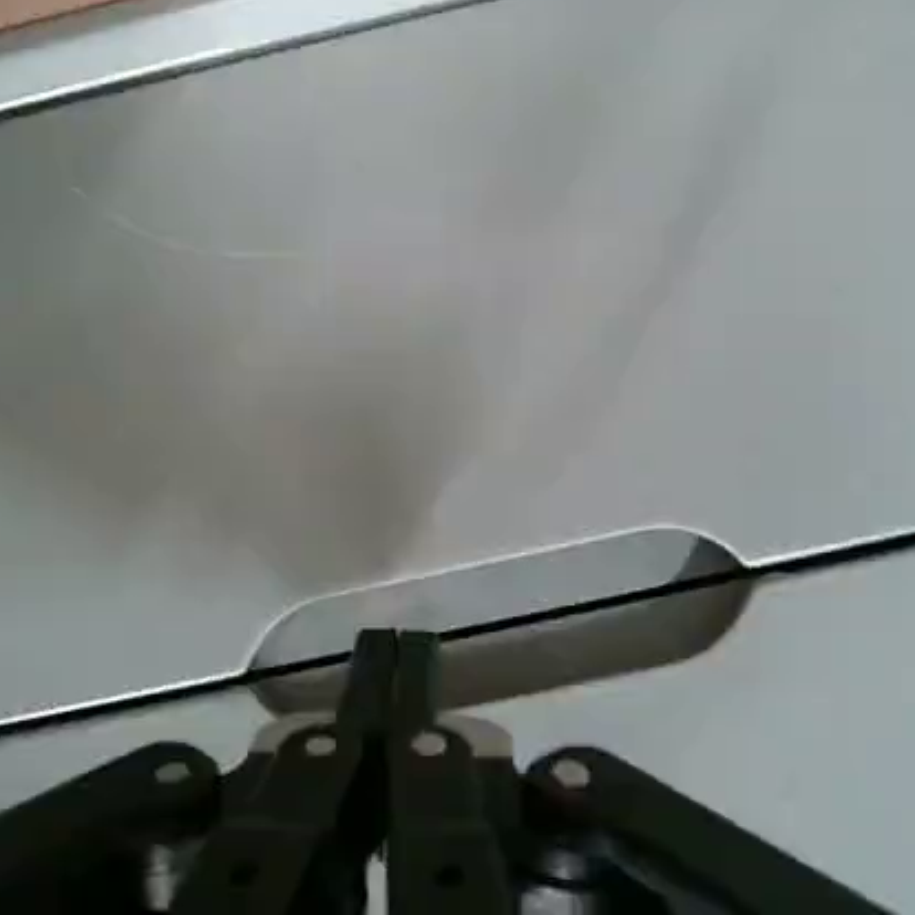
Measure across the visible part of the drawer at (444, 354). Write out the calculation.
Actual size ≈ 13.2 cm
Endpoints: (372, 28), (490, 557)
Size in pixels = √((490 - 372)² + (557 - 28)²) = 542 px
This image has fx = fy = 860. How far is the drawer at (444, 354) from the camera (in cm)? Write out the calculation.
Distance from the camera = focal length · actual size / size in pixels = 860 · 13.2 / 542 = 20.9 cm
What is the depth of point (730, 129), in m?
0.198
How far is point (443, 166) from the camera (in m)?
0.205
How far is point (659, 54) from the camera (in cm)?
20.4
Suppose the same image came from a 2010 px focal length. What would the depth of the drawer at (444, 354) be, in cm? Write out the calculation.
Distance from the camera = focal length · actual size / size in pixels = 2010 · 13.2 / 542 = 49.0 cm
